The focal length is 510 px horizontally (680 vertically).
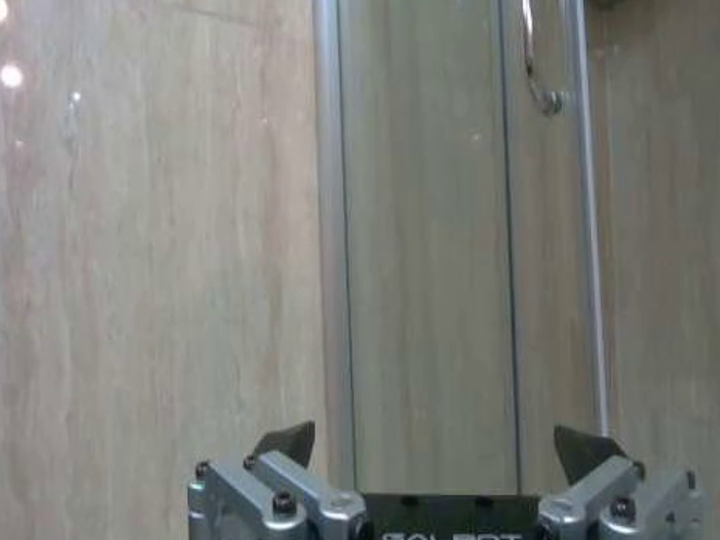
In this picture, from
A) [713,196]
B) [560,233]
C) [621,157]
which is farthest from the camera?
[621,157]

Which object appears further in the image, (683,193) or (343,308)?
(683,193)

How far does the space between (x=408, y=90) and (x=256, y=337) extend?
1.177ft

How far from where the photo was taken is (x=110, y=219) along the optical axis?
0.71m

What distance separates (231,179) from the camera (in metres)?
0.79

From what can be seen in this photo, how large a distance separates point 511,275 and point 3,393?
60.5 centimetres

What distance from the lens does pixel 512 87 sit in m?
0.55

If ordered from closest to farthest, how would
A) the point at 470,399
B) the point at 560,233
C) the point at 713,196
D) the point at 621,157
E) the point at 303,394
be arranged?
the point at 560,233, the point at 470,399, the point at 303,394, the point at 713,196, the point at 621,157

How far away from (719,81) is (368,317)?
906 mm

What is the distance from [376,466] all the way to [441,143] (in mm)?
382

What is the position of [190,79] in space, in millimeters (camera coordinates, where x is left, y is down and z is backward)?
(245, -207, -765)

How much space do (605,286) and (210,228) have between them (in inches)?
38.72

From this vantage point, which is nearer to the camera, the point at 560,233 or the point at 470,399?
the point at 560,233

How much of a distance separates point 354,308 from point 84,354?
0.38 meters

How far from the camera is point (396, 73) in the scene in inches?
29.50

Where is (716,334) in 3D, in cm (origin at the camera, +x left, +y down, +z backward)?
(-78.9, 10.7, -106.2)

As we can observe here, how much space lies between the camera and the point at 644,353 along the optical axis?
119.5cm

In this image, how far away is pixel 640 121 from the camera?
3.997 ft

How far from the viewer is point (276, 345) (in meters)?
0.81

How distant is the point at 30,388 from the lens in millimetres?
661

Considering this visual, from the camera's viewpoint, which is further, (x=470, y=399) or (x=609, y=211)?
(x=609, y=211)

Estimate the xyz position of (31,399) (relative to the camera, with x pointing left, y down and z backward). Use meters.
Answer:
(0.399, 0.119, -0.662)

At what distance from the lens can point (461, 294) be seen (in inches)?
24.45
